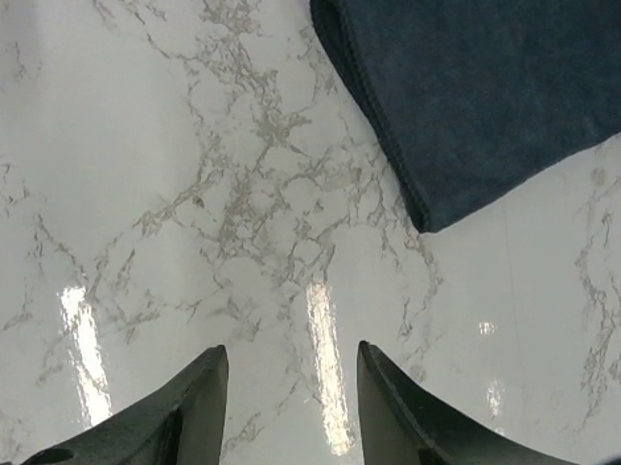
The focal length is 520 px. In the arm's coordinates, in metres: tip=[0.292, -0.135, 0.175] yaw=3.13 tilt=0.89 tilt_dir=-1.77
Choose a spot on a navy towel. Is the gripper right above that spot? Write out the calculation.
Navy towel: at (482, 79)
Where the gripper would land: (228, 322)
Offset right in the picture ≈ 0.158 m
Offset up in the picture ≈ 0.152 m
Picture right, in the arm's axes = (cos(yaw), sin(yaw)) = (cos(3.13), sin(3.13)) = (-1.000, 0.012)
Picture up, in the arm's axes = (-sin(yaw), cos(yaw)) = (-0.012, -1.000)
Move = offset right * picture right + offset up * picture up = 0.158 * (-1.000, 0.012) + 0.152 * (-0.012, -1.000) = (-0.160, -0.150) m
New position = tip + move = (0.292, -0.135) + (-0.160, -0.150) = (0.132, -0.285) m
Length of the move = sqrt((-0.160)^2 + (-0.150)^2) = 0.219 m
Lined up (within 0.02 m)? 0.219 >= 0.02, so no
